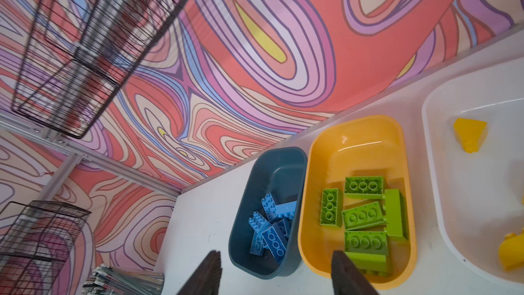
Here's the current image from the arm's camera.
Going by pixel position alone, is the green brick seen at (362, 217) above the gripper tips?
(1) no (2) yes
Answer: 2
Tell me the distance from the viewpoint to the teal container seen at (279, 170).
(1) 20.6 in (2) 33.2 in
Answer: 1
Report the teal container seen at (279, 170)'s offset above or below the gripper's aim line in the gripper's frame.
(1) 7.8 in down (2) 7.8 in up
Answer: 1
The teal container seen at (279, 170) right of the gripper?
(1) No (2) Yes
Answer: 2
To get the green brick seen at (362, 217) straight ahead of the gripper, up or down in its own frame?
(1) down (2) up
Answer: 1
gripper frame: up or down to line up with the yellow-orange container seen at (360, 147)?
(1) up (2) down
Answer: 2
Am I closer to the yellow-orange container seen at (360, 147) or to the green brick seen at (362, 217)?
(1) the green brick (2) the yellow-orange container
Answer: 1
